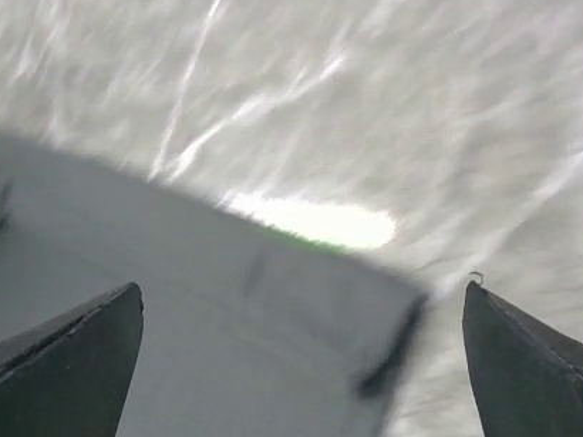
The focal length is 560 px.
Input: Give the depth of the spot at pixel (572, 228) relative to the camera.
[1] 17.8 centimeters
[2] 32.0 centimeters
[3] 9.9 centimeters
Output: 2
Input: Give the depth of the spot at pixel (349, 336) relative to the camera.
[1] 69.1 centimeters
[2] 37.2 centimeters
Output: 2
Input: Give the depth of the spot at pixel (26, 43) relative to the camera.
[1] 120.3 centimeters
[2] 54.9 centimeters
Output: 2
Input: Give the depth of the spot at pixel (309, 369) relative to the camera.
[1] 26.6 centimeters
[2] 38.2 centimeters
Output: 2
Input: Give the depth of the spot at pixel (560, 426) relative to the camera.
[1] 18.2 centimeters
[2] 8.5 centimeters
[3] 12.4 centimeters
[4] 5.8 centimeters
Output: 2
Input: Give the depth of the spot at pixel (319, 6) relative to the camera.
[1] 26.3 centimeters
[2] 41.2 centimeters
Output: 2
